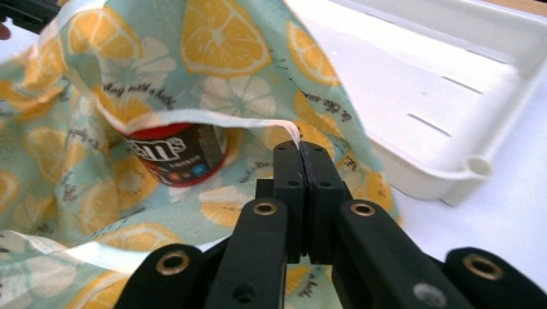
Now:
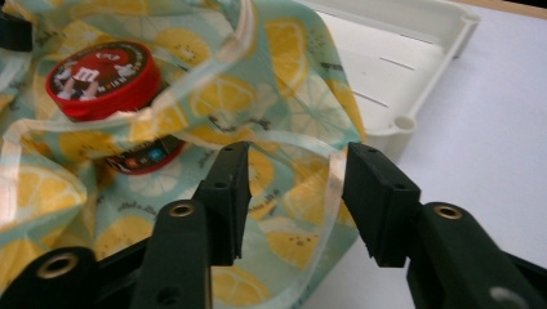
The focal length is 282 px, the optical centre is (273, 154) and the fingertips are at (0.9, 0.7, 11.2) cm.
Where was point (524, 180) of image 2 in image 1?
out of view
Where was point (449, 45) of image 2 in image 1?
[532, 69]
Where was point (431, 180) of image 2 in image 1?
[499, 238]
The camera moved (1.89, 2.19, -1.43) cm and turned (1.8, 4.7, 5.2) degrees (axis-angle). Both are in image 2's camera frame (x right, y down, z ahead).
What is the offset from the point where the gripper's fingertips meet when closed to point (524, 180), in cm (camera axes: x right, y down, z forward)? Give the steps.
In image 1: out of view, so can't triangulate
Estimated depth ~ 19.1 cm
Right of the camera ~ 17.3 cm
Down from the camera ~ 1.8 cm
Offset = (right, down, depth) - fingertips = (17.3, 1.8, 19.1) - (0.9, 0.7, 11.2) = (16.4, 1.1, 7.9) cm
Between the fingers? no
